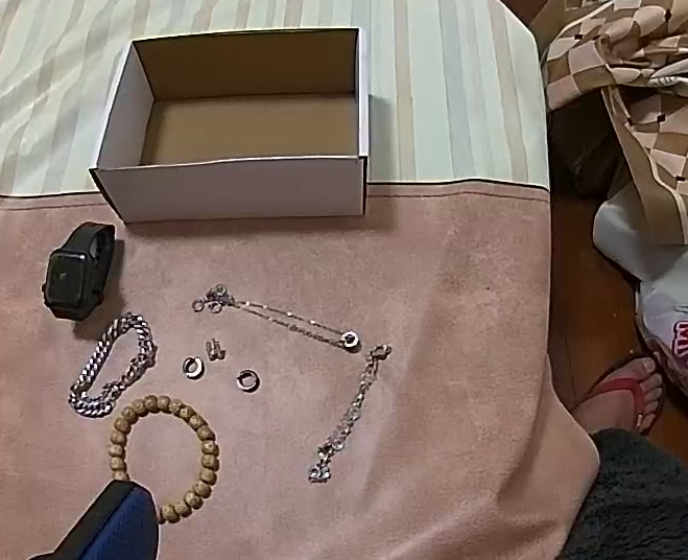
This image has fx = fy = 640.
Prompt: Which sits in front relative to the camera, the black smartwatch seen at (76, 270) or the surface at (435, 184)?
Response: black smartwatch seen at (76, 270)

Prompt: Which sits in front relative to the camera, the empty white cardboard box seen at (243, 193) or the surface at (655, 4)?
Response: empty white cardboard box seen at (243, 193)

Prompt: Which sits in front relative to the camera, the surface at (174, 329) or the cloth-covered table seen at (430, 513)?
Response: cloth-covered table seen at (430, 513)

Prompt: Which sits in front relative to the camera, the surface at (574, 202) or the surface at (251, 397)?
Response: surface at (251, 397)

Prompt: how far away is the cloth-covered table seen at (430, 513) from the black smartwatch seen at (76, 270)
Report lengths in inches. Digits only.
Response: 10.6

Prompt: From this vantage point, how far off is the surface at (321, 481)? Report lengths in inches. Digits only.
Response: 14.9

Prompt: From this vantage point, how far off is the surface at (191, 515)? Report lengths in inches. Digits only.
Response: 14.6

